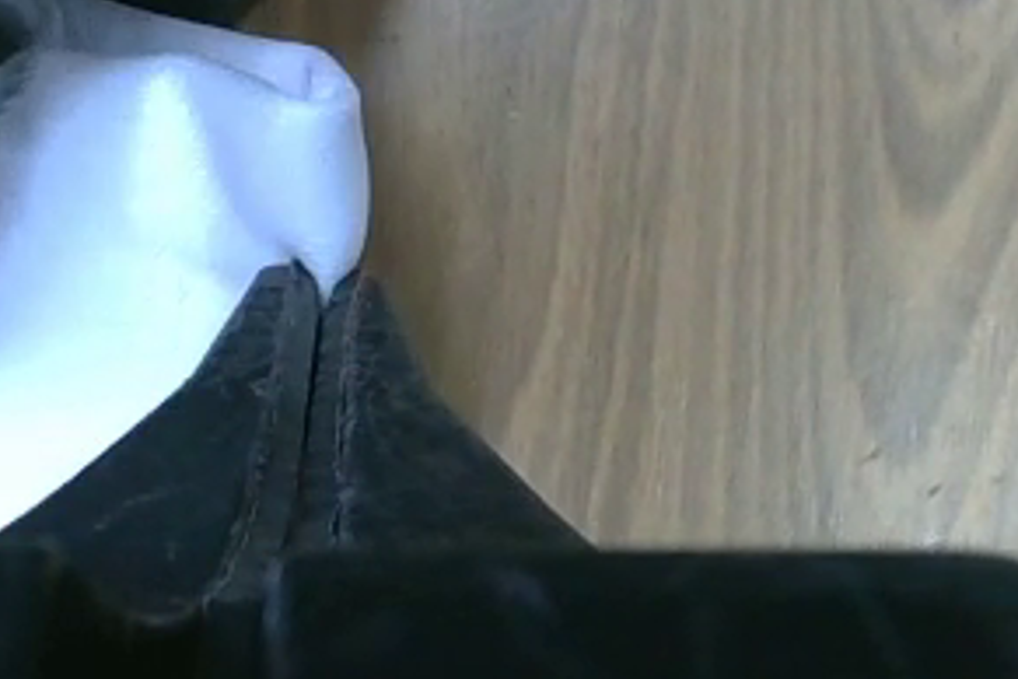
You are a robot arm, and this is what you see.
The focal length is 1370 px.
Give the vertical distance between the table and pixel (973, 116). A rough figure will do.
0.00 m

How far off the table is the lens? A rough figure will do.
0.20 m

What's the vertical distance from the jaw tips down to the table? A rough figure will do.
0.05 m

